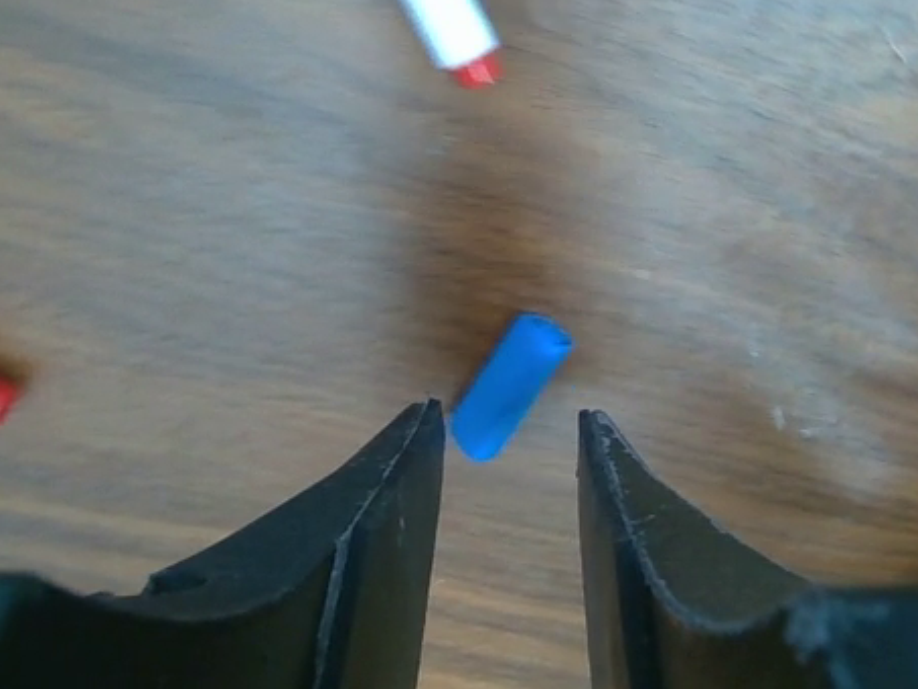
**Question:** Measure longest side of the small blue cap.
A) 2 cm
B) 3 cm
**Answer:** B) 3 cm

